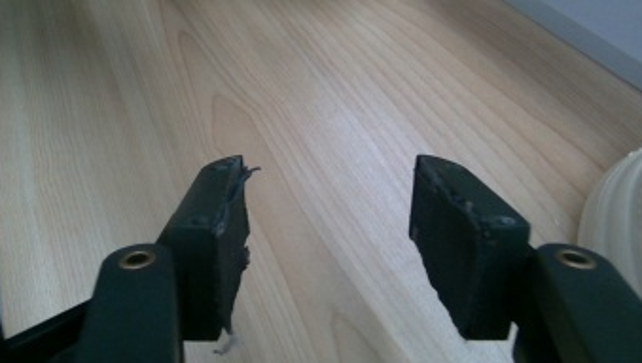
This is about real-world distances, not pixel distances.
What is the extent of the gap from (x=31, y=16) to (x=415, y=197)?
1.000 ft

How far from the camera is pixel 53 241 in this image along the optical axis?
7.36 inches

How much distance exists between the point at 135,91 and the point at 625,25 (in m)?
0.25

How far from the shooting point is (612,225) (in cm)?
14.3

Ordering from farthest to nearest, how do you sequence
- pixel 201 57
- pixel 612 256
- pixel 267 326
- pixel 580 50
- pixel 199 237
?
pixel 201 57
pixel 580 50
pixel 267 326
pixel 612 256
pixel 199 237

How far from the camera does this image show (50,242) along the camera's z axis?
0.613 feet

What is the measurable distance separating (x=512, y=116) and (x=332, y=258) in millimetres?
107

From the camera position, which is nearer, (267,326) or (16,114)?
(267,326)

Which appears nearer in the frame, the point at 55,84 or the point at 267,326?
the point at 267,326

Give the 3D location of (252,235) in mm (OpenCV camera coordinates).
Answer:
(-30, 23, 179)

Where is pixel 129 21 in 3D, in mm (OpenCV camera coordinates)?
(-124, -103, 254)

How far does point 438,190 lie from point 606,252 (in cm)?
9.2

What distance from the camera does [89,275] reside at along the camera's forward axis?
0.582 feet

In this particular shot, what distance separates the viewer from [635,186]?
0.458 feet

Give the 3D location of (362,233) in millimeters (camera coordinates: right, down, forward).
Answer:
(17, 22, 175)

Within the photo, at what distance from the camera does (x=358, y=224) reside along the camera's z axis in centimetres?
17.7

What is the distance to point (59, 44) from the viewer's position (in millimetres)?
252

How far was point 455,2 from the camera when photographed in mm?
232

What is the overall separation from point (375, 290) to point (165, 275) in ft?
0.37

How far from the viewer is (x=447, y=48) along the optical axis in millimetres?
218

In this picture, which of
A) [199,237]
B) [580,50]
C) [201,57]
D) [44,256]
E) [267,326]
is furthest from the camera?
[201,57]

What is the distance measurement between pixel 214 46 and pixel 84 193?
0.11 meters

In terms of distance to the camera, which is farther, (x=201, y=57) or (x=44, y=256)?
(x=201, y=57)
